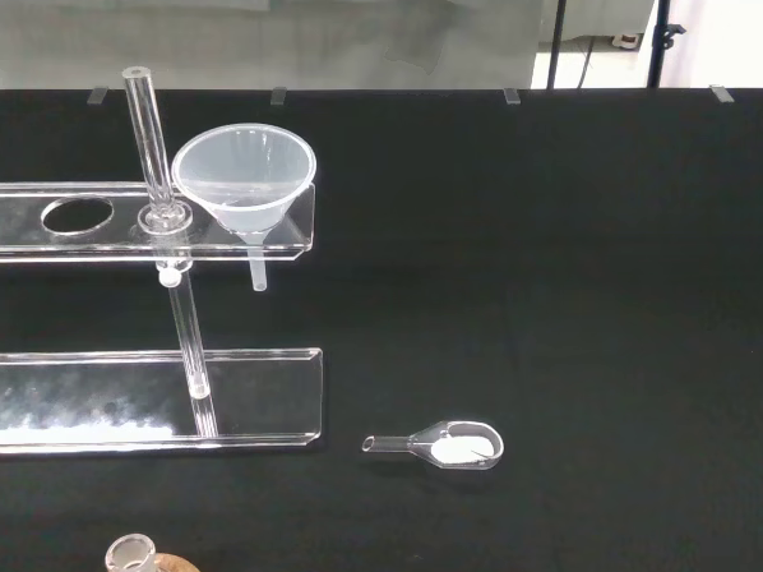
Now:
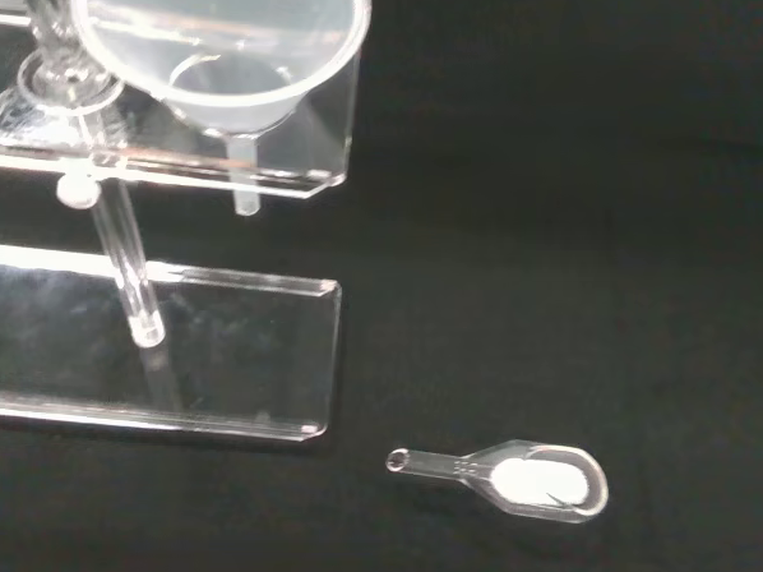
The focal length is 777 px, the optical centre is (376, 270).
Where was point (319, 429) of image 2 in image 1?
[316, 434]
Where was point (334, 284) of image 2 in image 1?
[318, 350]
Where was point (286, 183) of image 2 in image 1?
[281, 252]
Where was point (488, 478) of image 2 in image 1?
[427, 448]
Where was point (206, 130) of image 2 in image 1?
[237, 232]
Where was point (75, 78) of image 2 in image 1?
[167, 217]
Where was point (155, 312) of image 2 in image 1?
[204, 374]
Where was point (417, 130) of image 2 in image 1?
[367, 254]
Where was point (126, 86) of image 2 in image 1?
[195, 215]
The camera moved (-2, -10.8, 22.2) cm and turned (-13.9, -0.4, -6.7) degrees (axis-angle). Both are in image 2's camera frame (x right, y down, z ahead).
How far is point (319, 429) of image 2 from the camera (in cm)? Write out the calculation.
Same point in image 1: (316, 434)
Lens distortion: small
Corrected for the turn = (316, 434) rotated by (13.9, 0.4, 6.7) degrees = (315, 236)
Shift in y = 236 - 429 = -193 px
Pixels from centre = 236 - 270 = -34 px
Depth = (focal length · move down - pixels from centre · move ahead) / shift = (777 · (-10.8) - (-34) · 22.2) / (-193) = (-8391.6 - (-754.8)) / (-193) = -7636.8 / (-193) = 39.6 cm
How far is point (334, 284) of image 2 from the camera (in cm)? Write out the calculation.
Same point in image 1: (318, 350)
Lens distortion: small
Corrected for the turn = (318, 350) rotated by (13.9, 0.4, 6.7) degrees = (325, 154)
Shift in y = 154 - 284 = -130 px
Pixels from centre = 154 - 270 = -116 px
Depth = (focal length · move down - pixels from centre · move ahead) / shift = (777 · (-10.8) - (-116) · 22.2) / (-130) = (-8391.6 - (-2575.2)) / (-130) = -5816.4 / (-130) = 44.7 cm
